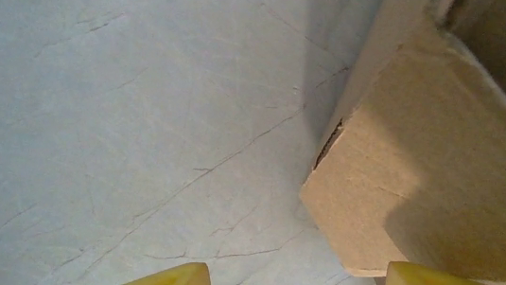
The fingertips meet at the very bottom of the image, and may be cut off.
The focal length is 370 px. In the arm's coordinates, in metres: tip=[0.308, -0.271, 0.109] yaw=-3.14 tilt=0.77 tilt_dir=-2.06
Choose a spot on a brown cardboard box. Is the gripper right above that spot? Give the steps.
Brown cardboard box: pixel (446, 203)
Going straight down, the gripper lands at: (218, 254)
Error right in the image ≈ 0.020 m
Error up in the image ≈ 0.018 m
Image right, in the arm's axes = (cos(yaw), sin(yaw)) = (cos(-3.14), sin(-3.14)) = (-1.000, -0.002)
Image up, in the arm's axes = (-sin(yaw), cos(yaw)) = (0.002, -1.000)
Move = error right × image right + error up × image up = 0.020 × (-1.000, -0.002) + 0.018 × (0.002, -1.000) = (-0.020, -0.018) m
Target = tip + move = (0.308, -0.271) + (-0.020, -0.018) = (0.288, -0.289) m
Distance to move = √((-0.020)² + (-0.018)²) = 0.027 m
Lined up (within 0.02 m)? 0.027 ≥ 0.02, so no
